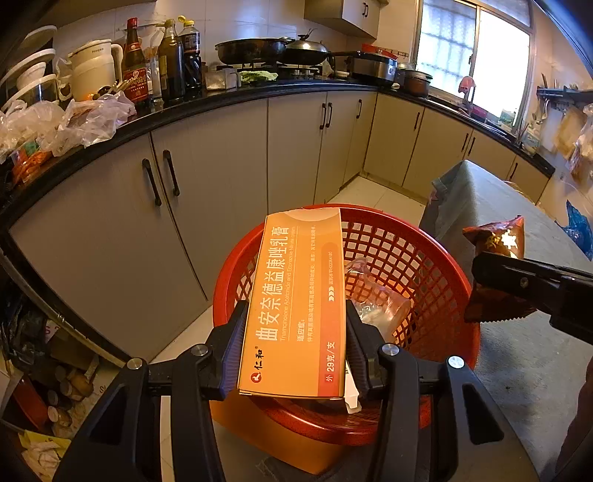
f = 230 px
What would you say the width of the orange medicine box near (295, 330) is (meters)?
approximately 0.046 meters
